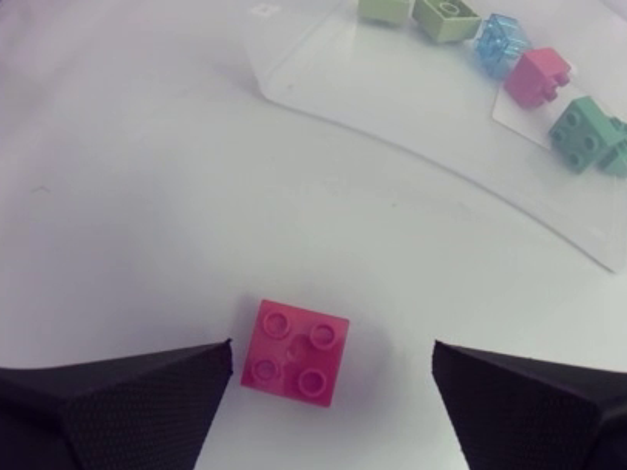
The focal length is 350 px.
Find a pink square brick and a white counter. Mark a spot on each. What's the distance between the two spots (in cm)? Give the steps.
Pink square brick: pixel (297, 354), depth ≈ 11.5 cm
White counter: pixel (88, 232), depth ≈ 14.4 cm
Difference in the image plane ≈ 12.0 cm
Depth difference = 14.4 − 11.5 = 2.9 cm
Total distance = √(difference in the image plane² + depth difference²) = √(12.0² + 2.9²) = 12.3 cm
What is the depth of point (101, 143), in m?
0.161
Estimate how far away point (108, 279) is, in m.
0.138
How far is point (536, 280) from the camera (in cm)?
14.6
